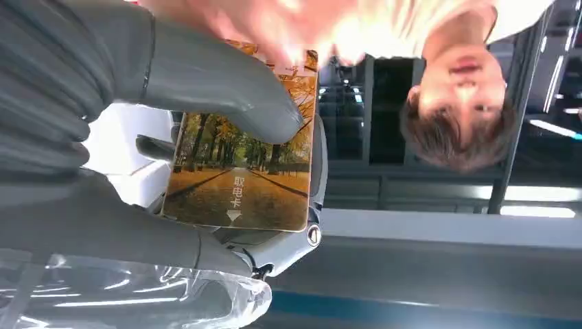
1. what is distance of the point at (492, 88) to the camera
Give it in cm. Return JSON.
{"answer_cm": 56.0}
